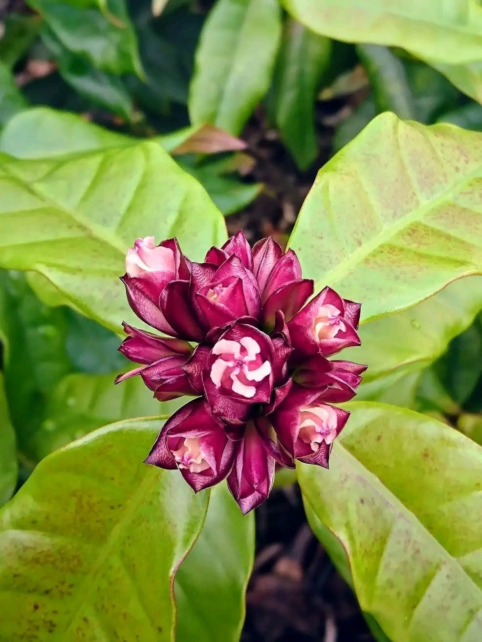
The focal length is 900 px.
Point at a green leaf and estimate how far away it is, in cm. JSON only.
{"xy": [92, 408], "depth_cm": 40.4}
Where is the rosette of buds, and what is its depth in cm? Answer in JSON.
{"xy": [239, 361], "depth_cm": 27.1}
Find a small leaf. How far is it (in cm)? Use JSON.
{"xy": [300, 89], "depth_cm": 53.6}
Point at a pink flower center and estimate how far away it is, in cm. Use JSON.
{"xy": [239, 366], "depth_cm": 27.1}
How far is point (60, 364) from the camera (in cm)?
44.9
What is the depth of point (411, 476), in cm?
32.4
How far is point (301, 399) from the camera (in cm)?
28.7
